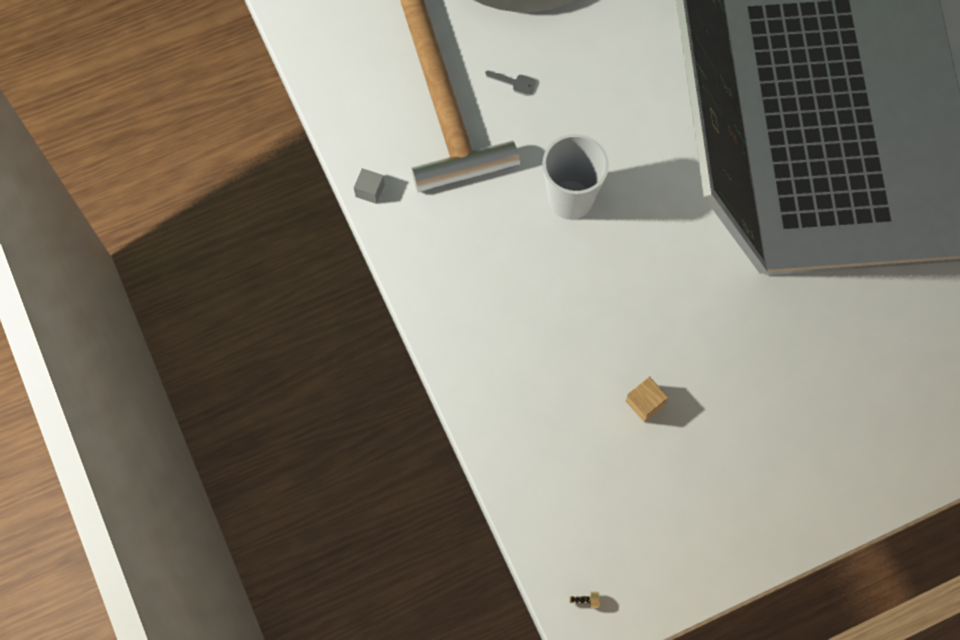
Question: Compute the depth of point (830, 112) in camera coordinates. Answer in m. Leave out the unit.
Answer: 1.47

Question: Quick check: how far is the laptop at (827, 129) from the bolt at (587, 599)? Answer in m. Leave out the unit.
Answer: 0.55

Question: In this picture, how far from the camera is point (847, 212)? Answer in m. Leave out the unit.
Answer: 1.43

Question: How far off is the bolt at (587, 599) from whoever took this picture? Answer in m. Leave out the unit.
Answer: 1.30

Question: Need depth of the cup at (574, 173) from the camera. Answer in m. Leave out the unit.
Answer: 1.44

